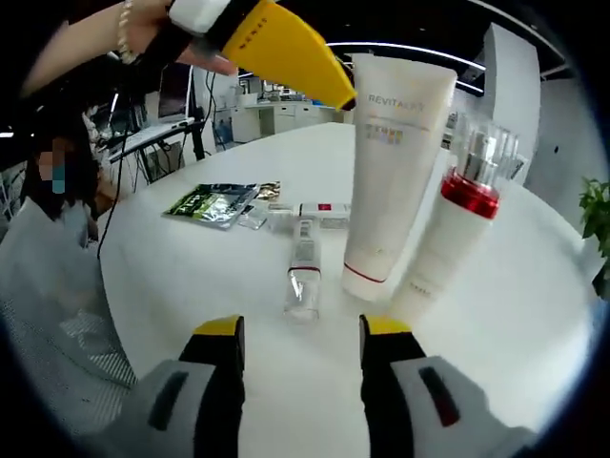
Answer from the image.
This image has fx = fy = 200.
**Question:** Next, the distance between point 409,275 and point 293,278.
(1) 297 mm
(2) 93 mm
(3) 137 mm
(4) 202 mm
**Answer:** 2

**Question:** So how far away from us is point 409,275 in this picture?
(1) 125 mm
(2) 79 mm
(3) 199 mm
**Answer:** 1

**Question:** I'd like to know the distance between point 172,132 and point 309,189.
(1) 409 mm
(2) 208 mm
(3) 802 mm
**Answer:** 1

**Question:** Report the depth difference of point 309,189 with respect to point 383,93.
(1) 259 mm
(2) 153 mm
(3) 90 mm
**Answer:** 1

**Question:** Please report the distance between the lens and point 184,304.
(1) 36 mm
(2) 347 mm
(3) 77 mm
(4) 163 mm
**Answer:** 4

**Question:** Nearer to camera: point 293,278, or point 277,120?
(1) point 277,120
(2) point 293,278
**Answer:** 2

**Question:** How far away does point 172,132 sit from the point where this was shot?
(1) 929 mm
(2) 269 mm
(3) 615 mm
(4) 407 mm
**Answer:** 4

